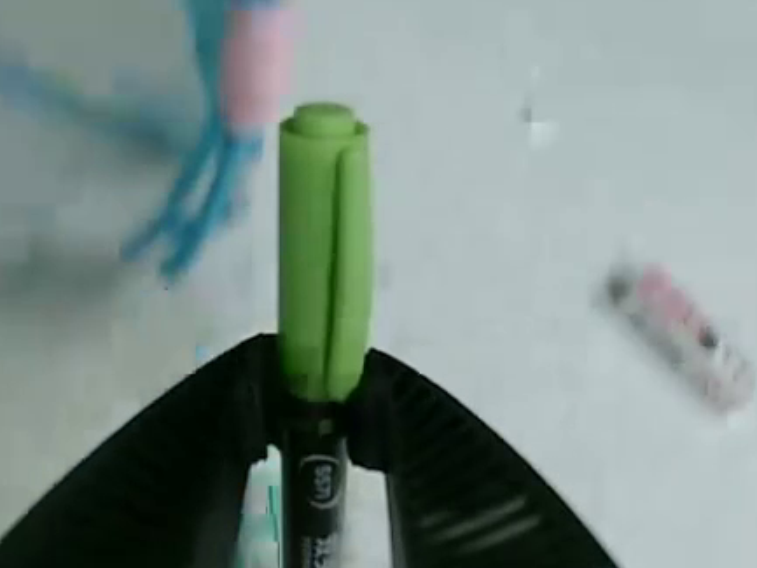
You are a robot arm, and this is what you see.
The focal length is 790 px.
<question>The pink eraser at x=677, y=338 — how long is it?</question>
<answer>7.3 cm</answer>
